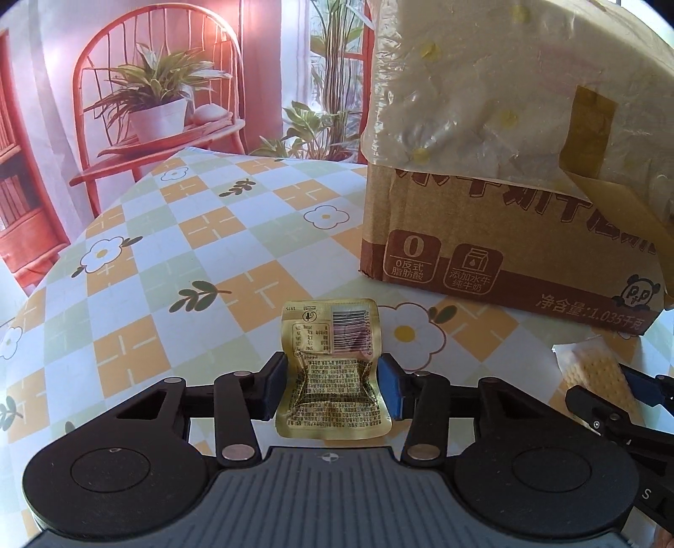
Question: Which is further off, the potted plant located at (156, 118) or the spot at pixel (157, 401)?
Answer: The more distant is the potted plant located at (156, 118).

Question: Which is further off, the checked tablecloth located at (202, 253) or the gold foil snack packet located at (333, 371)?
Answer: The more distant is the checked tablecloth.

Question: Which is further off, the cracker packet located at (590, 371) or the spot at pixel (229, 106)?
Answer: The more distant is the spot at pixel (229, 106).

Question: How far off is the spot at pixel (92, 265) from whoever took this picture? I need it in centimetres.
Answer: Depth: 25.0 centimetres.

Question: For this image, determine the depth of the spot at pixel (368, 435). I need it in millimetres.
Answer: Around 130 millimetres.

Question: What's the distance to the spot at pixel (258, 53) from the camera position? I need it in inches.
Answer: 23.8 inches or so.

